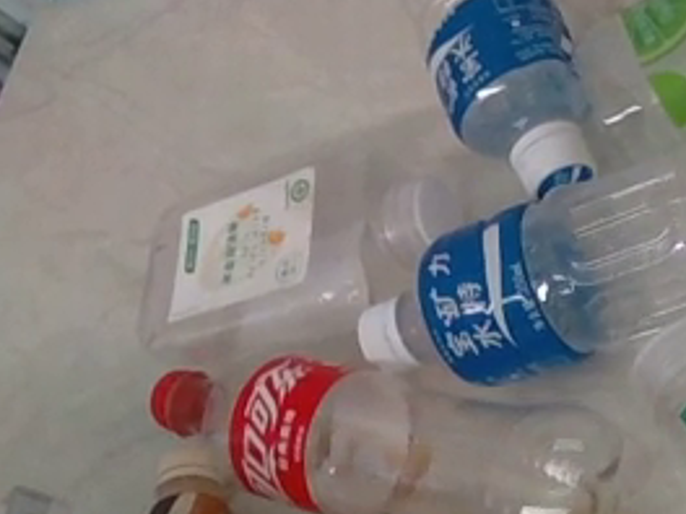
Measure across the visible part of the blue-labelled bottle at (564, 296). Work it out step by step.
True size: about 5.7 cm
Opposite edges: (529, 206), (587, 354)
Size in pixels = sqrt((587 - 529)^2 + (354 - 206)^2) = 159 px
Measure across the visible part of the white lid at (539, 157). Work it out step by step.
True size: about 2.9 cm
Opposite edges: (516, 168), (582, 138)
Size in pixels = sqrt((582 - 516)^2 + (168 - 138)^2) = 72 px
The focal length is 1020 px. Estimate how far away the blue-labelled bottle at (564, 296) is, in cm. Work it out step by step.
Distance from the camera = focal length * true size / size in pixels = 1020 * 5.7 / 159 = 36.6 cm
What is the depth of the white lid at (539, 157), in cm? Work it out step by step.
Distance from the camera = focal length * true size / size in pixels = 1020 * 2.9 / 72 = 41.1 cm
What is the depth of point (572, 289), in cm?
35.8
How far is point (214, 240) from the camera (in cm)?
49.5
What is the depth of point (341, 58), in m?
0.581
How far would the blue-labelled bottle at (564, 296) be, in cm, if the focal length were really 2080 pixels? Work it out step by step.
Distance from the camera = focal length * true size / size in pixels = 2080 * 5.7 / 159 = 74.6 cm
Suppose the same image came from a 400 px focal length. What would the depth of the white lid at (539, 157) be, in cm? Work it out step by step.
Distance from the camera = focal length * true size / size in pixels = 400 * 2.9 / 72 = 16.1 cm
